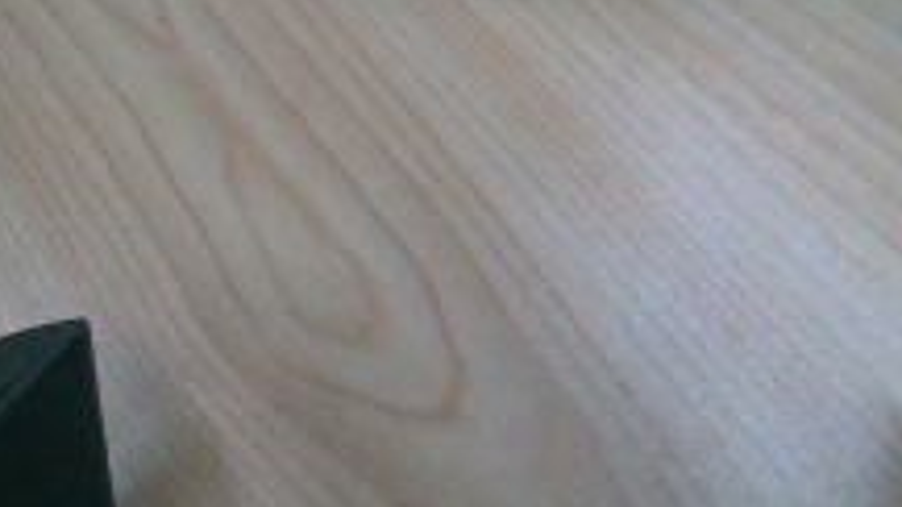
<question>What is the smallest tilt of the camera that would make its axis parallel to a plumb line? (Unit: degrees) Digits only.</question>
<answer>29</answer>
